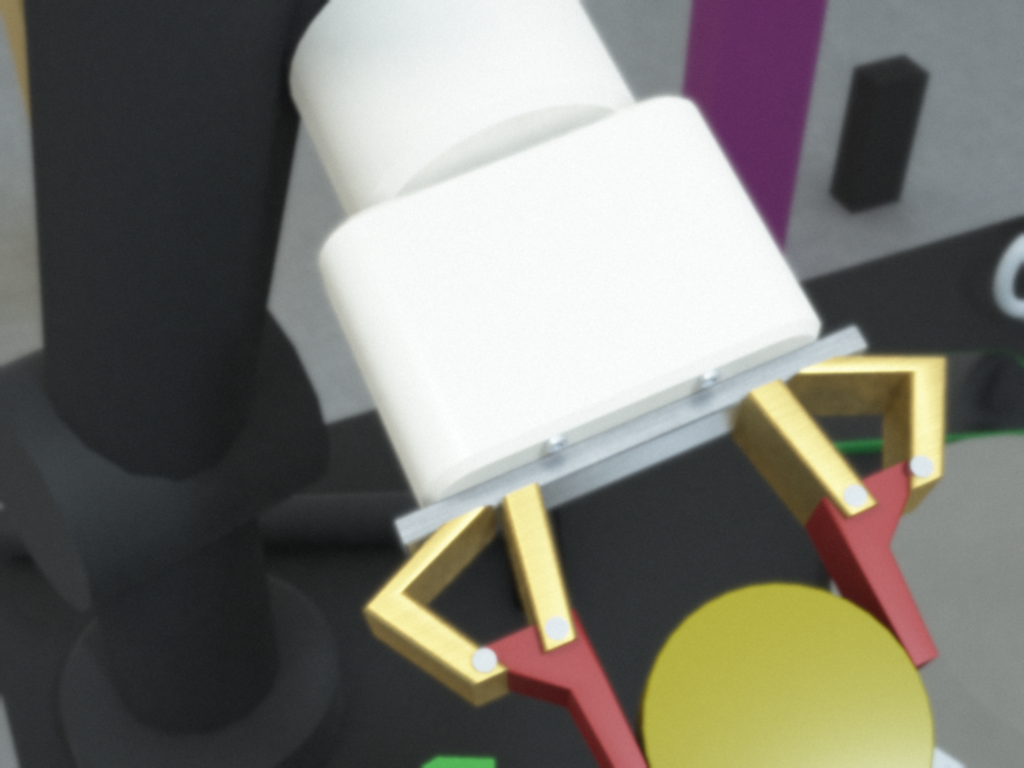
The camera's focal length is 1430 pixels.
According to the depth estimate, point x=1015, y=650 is 0.667 m from the camera.
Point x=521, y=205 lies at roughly 0.297 m from the camera.
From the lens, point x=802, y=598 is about 0.275 m away.
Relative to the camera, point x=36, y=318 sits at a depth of 1.950 m.
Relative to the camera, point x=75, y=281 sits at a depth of 0.393 m.
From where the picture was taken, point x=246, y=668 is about 0.581 m away.
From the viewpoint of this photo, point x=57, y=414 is 0.468 m away.
